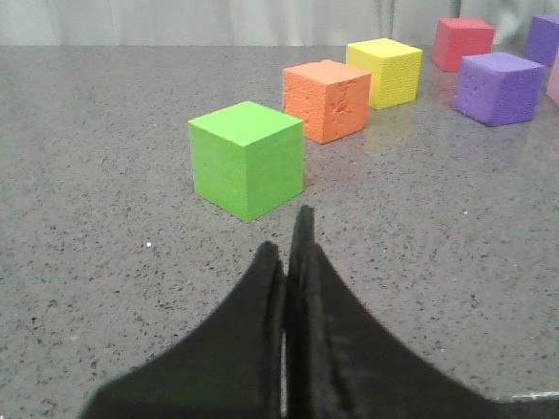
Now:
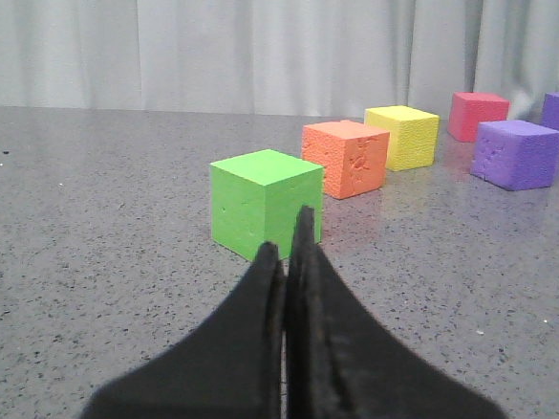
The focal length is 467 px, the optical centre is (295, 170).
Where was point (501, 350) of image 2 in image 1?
[472, 296]
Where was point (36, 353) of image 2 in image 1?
[33, 319]
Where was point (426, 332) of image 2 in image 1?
[403, 281]
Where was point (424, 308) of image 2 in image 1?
[402, 257]
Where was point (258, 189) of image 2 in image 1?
[238, 150]
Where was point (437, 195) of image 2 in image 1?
[418, 135]
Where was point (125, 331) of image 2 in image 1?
[117, 293]
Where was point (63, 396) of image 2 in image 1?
[63, 362]
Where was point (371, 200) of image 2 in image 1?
[353, 143]
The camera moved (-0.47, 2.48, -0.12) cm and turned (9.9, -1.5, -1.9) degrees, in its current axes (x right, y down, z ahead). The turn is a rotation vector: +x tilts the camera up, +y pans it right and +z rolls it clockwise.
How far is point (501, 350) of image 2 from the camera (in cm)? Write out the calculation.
In image 1: (472, 296)
Lens distortion: small
Corrected for the turn = (472, 296) rotated by (-9.9, 1.5, 1.9) degrees = (493, 396)
Shift in y = 396 - 350 = 46 px
Pixels from centre = 396 - 170 = 226 px
Depth = (focal length × move down - pixels from centre × move ahead) / shift = (467 × 2.48 - 226 × (-0.12)) / 46 = (1158.16 - (-27.12)) / 46 = 1185.28 / 46 = 25.8 cm
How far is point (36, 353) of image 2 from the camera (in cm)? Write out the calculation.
In image 1: (33, 319)
Lens distortion: small
Corrected for the turn = (33, 319) rotated by (-9.9, 1.5, 1.9) degrees = (24, 402)
Shift in y = 402 - 353 = 49 px
Pixels from centre = 402 - 170 = 232 px
Depth = (focal length × move down - pixels from centre × move ahead) / shift = (467 × 2.48 - 232 × (-0.12)) / 49 = (1158.16 - (-27.84)) / 49 = 1186 / 49 = 24.2 cm
